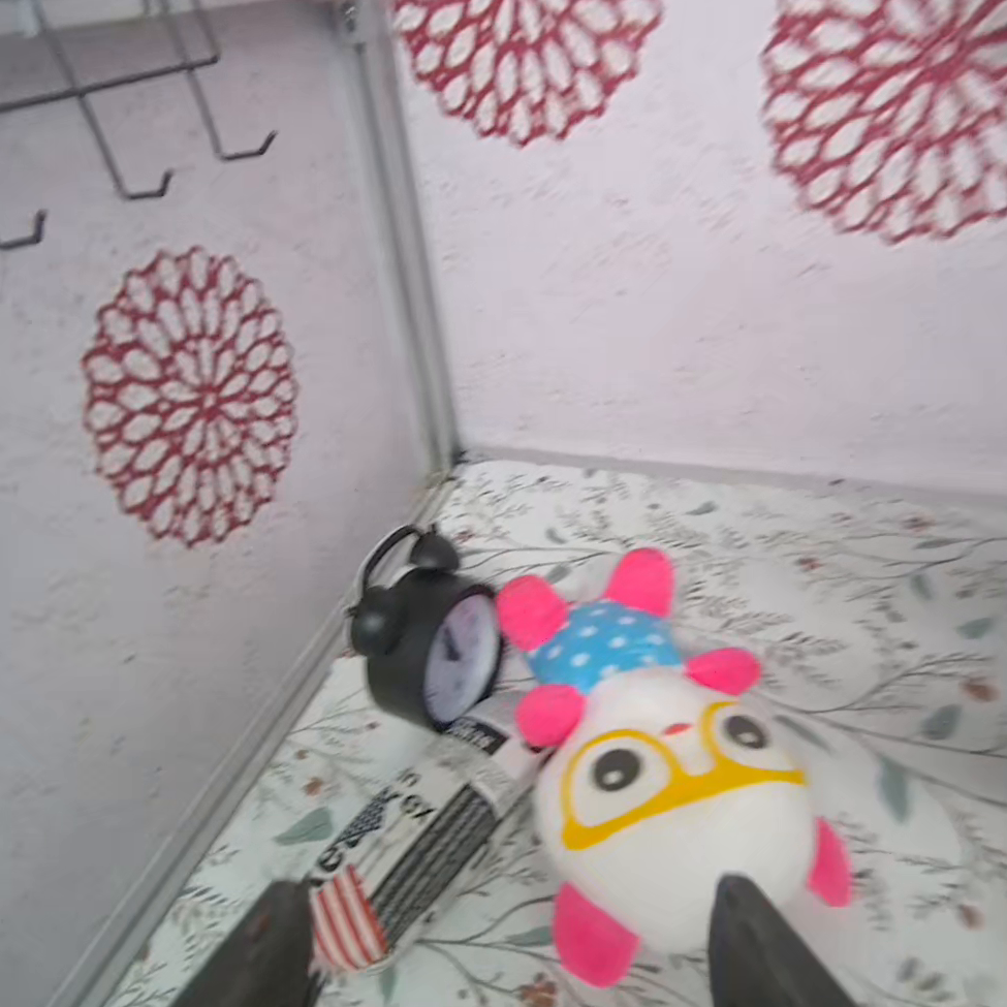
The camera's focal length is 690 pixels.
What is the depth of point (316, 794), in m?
0.397
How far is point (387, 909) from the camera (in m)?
0.316
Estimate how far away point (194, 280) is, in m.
0.403
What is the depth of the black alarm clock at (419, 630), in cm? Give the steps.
Real size ≈ 7.9 cm
Endpoints: (367, 677), (476, 581)
Size in the image = √((476 − 367)² + (677 − 581)²) = 145 px
Depth = focal length × real size ÷ size in the image = 690 × 7.9 ÷ 145 = 37.6 cm
